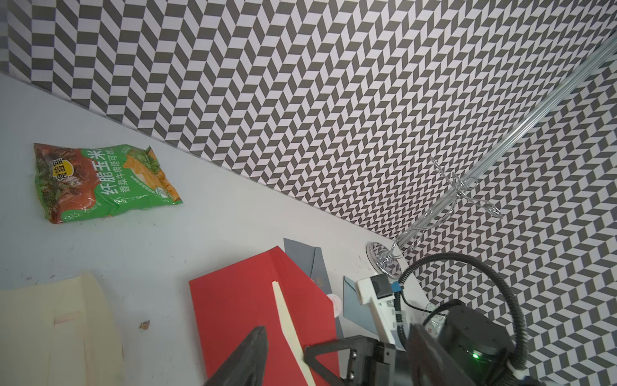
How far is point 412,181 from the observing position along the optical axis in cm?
78.4

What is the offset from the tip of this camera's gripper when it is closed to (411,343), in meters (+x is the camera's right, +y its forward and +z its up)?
(0.033, -0.010, 0.000)

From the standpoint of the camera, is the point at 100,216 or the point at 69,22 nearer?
the point at 100,216

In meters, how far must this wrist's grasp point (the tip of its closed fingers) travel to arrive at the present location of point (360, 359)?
0.213

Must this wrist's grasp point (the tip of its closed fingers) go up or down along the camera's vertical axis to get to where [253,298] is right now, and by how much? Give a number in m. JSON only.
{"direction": "down", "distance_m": 0.068}

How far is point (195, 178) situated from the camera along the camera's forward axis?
1.581 ft

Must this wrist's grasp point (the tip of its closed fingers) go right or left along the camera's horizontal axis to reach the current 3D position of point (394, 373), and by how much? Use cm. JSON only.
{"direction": "right", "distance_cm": 7.6}

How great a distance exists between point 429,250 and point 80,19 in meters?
1.096

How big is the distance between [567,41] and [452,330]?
85.7cm

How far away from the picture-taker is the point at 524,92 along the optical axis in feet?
2.203

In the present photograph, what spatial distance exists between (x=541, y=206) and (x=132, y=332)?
3.263 feet

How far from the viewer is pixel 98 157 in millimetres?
302

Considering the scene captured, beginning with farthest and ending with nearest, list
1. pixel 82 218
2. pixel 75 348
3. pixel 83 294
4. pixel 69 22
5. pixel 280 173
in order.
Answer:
pixel 280 173
pixel 69 22
pixel 82 218
pixel 83 294
pixel 75 348

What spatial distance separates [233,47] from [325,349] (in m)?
0.526

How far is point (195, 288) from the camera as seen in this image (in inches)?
12.03

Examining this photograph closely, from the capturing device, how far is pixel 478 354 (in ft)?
0.747

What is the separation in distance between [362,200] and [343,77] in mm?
384

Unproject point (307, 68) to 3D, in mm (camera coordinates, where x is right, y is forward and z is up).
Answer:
(-44, 482, 291)

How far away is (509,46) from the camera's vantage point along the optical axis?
1.865 feet

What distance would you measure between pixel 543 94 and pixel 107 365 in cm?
115.0

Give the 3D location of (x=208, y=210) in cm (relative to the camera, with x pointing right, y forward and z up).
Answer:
(-24.5, 44.2, -0.7)

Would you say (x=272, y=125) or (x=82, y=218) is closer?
(x=82, y=218)

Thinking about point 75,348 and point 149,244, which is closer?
point 75,348

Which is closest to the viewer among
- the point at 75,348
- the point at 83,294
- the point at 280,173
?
the point at 75,348

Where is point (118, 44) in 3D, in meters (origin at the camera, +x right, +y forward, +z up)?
(-0.375, 0.387, 0.273)

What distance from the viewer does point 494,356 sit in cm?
22.8

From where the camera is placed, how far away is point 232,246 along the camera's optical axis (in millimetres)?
419
